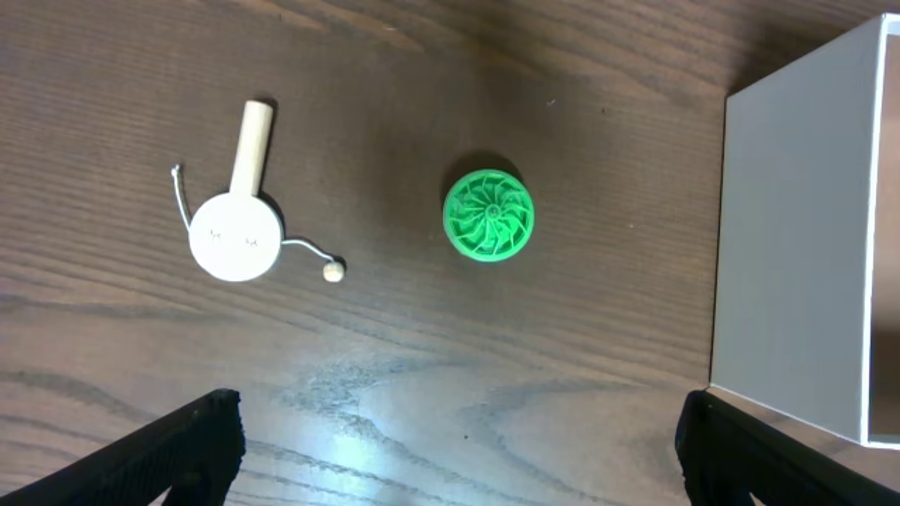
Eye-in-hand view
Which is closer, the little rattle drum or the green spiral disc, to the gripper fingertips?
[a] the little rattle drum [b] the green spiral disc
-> b
